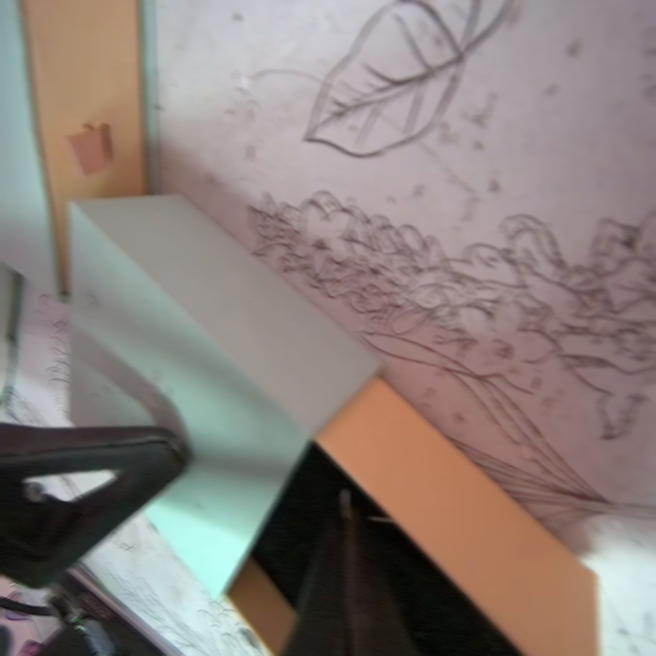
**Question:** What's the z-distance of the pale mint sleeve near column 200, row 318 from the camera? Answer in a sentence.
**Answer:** That's 8.9 centimetres.

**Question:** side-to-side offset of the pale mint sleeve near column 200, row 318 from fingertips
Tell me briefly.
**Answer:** Roughly 3.6 centimetres to the left.

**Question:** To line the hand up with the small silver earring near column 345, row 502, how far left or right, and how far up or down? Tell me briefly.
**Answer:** 0.1 centimetres to the left and 0.7 centimetres up, roughly.

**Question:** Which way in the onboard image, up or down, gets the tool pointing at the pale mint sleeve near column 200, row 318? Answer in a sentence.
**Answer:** It has to go up to point at the pale mint sleeve near column 200, row 318.

